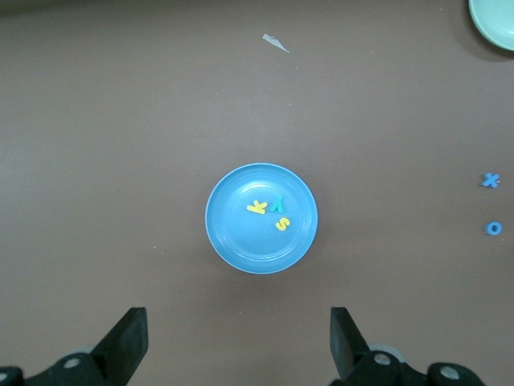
The approach depth from the fingertips to the blue plate at (261, 212) is about 39.9 cm.
I need to move sideways to line up with the blue plate at (261, 212), and the move is 1.3 cm right.
